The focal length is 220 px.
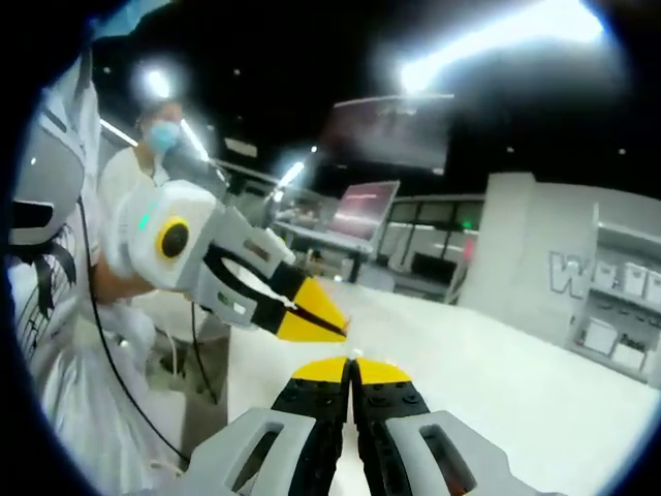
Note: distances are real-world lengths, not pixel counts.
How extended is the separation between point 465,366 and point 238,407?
0.327 m

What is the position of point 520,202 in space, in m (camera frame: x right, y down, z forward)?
(2.228, -0.698, 2.071)

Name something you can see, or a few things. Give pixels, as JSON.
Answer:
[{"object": "rack", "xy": [615, 310]}]

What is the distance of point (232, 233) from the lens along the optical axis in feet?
0.479

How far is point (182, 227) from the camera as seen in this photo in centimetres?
10.7

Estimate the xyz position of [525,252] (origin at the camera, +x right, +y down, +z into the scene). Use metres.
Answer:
(2.260, -0.050, 2.067)

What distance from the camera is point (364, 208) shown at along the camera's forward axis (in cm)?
78.4

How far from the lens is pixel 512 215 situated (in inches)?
84.31

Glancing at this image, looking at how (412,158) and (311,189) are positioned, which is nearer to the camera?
(412,158)

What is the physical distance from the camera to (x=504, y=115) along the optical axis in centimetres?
155.1

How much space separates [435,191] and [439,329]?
4206 millimetres

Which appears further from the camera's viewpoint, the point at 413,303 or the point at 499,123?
the point at 499,123

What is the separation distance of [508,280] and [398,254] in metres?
2.666

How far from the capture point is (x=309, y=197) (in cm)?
463.6

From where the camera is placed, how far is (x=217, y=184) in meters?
3.550

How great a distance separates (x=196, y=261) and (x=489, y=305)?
2.827 meters

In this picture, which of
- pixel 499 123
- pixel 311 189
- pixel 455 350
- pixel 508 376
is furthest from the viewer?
pixel 311 189

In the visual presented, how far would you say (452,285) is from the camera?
8.510 ft
